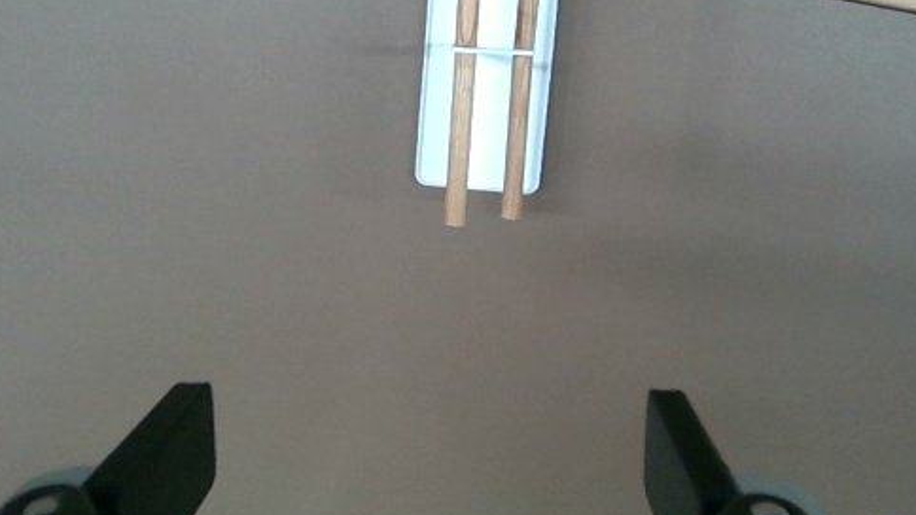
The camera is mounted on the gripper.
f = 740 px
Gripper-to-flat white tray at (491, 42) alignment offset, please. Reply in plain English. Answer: Depth aside, aligning with the flat white tray at (491, 42) needs a move of 20 millimeters to the right and 110 millimeters up.
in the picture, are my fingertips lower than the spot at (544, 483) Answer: No.
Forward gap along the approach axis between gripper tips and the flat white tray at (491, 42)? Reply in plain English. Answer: Only counting the approach direction, the flat white tray at (491, 42) is forward of the fingertip plane by 381 millimeters.
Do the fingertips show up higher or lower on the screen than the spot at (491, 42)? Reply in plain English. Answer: In the picture, the fingertips appear lower than the spot at (491, 42).
